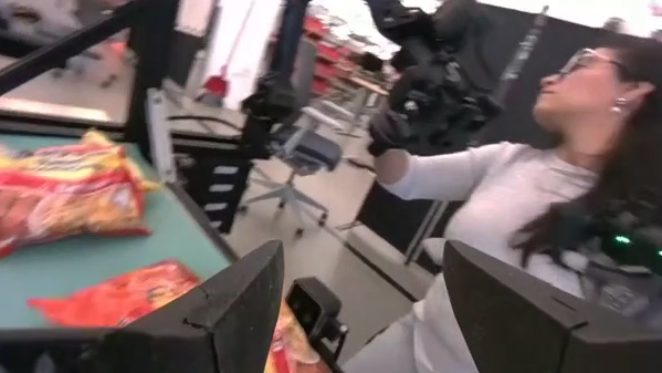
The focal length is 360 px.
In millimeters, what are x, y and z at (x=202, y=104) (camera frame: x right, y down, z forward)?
(-1373, -875, 3847)

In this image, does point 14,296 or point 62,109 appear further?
point 62,109

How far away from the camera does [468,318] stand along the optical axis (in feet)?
0.295

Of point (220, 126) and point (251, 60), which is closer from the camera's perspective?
point (220, 126)

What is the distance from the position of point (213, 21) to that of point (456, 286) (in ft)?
13.809

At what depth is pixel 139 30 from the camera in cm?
50.4

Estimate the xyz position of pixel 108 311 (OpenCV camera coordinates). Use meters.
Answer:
(-0.152, 0.086, 0.242)

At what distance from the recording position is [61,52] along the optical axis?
455 mm

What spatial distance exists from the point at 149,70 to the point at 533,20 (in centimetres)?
181.6

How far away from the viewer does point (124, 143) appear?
0.564 metres

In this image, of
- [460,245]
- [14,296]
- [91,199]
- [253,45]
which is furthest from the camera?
[253,45]

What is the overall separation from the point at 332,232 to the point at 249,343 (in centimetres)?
228.7

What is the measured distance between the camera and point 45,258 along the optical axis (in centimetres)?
30.9

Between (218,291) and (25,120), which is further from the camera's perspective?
(25,120)

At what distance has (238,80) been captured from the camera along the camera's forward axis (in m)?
4.035

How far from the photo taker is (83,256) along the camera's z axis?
32.8 cm

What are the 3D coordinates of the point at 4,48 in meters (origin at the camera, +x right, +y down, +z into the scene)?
(-0.614, -0.260, 0.675)

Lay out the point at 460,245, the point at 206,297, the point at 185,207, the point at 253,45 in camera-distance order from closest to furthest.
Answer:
the point at 206,297 < the point at 460,245 < the point at 185,207 < the point at 253,45

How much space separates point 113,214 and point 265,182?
6.834 ft

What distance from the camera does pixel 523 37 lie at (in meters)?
1.727

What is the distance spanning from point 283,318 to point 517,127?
1749 millimetres

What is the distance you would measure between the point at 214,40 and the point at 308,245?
2.755 m

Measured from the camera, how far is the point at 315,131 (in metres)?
2.318
